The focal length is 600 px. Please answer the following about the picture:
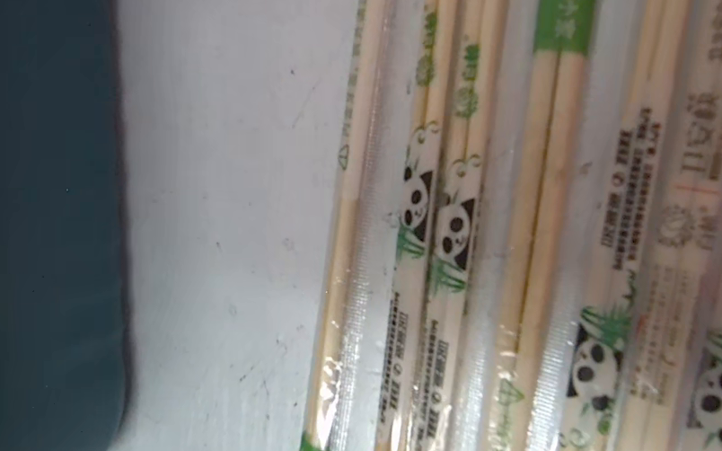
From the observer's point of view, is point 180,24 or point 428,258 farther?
point 180,24

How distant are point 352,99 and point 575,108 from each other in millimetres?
65

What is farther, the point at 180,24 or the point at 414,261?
the point at 180,24

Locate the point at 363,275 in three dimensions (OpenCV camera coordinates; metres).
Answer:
(0.001, 0.014, 0.184)

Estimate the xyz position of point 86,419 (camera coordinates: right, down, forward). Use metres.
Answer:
(-0.092, 0.061, 0.206)

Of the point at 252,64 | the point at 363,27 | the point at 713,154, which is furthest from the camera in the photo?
the point at 252,64

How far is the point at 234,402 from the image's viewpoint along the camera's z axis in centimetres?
21.0

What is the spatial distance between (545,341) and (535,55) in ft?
0.231

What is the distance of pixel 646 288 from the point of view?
145mm

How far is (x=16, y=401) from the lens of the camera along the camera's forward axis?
0.179m

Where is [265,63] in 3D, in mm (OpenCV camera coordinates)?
(-30, -49, 198)

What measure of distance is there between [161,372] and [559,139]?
0.159m

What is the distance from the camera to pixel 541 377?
15.9 centimetres

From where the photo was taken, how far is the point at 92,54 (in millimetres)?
213

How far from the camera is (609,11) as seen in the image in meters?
0.149

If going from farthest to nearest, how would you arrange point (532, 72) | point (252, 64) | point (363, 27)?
point (252, 64)
point (363, 27)
point (532, 72)

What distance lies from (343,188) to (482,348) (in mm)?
60

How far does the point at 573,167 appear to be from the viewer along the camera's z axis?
6.02 inches

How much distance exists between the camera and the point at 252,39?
20.0 centimetres

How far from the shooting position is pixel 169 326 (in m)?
0.222

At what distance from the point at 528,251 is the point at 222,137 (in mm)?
109

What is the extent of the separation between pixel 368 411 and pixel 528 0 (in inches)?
4.69

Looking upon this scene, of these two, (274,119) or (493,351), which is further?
(274,119)
